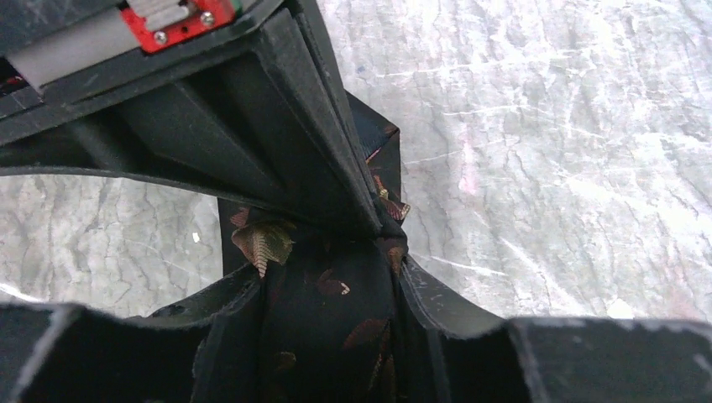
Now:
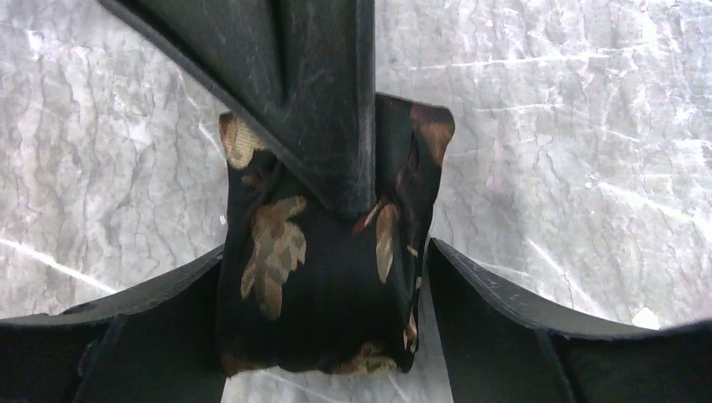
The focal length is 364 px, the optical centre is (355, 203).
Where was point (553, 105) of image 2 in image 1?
[519, 106]
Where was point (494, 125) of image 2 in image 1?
[462, 128]
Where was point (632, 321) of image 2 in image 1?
[607, 312]
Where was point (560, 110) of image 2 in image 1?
[526, 110]
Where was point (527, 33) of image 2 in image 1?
[490, 37]
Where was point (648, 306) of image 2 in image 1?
[621, 297]
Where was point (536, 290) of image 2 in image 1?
[513, 288]
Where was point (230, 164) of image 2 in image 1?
moved
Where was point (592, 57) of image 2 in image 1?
[552, 58]
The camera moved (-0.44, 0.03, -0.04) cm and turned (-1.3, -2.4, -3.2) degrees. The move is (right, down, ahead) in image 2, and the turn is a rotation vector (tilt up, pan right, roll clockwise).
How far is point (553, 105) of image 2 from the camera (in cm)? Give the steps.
In image 1: (519, 106)
Lens distortion: small
With the camera's turn undone = (519, 106) rotated by (1.3, 2.4, 3.2) degrees = (544, 105)
Disparity in x = 544 - 553 = -9 px, too small to triangulate
Depth by eye ~ 16.1 cm
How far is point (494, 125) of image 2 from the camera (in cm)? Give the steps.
In image 1: (462, 128)
Lens distortion: small
With the camera's turn undone = (462, 128) rotated by (1.3, 2.4, 3.2) degrees = (484, 125)
Disparity in x = 484 - 494 = -10 px
Pixels from centre = 484 - 355 = 129 px
Depth = (focal length * move right - pixels from centre * move ahead) / disparity = (364 * (-0.44) - 129 * (-0.04)) / (-10) = (-160.16 - (-5.16)) / (-10) = -155 / (-10) = 15.5 cm
